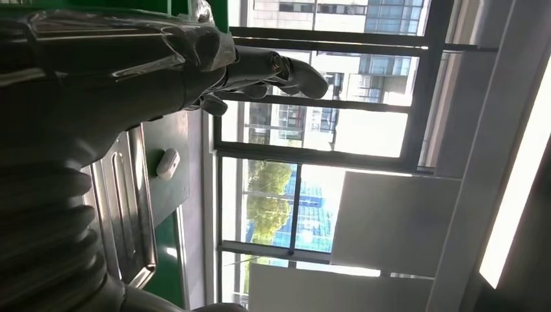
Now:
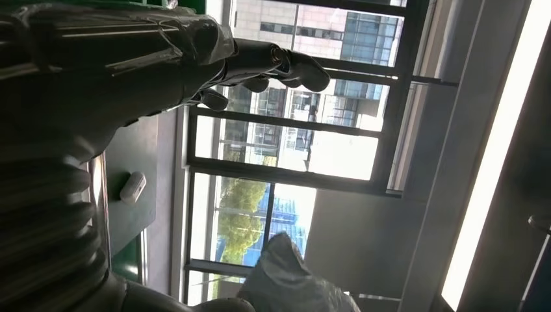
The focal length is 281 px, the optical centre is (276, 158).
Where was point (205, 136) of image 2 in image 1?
[230, 121]
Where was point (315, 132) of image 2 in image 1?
[340, 113]
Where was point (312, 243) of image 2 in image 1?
[341, 223]
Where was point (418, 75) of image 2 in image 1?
[451, 43]
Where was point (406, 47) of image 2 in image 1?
[436, 15]
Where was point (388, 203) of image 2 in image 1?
[420, 180]
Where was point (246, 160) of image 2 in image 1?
[271, 143]
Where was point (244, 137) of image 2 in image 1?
[268, 121]
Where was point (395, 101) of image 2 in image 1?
[425, 73]
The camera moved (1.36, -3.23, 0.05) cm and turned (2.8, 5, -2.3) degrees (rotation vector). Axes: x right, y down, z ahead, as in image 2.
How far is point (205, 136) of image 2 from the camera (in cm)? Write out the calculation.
In image 1: (230, 121)
Lens distortion: small
Without the rotation = (230, 121) rotated by (-2.8, -5, 2.3) degrees = (206, 132)
Parallax in y = 132 - 136 = -4 px, too small to triangulate
Depth: about 222.8 cm
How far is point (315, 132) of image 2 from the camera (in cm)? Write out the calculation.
In image 1: (340, 113)
Lens distortion: small
Without the rotation = (340, 113) rotated by (-2.8, -5, 2.3) degrees = (316, 130)
Parallax in y = 130 - 132 = -2 px, too small to triangulate
Depth: about 211.7 cm
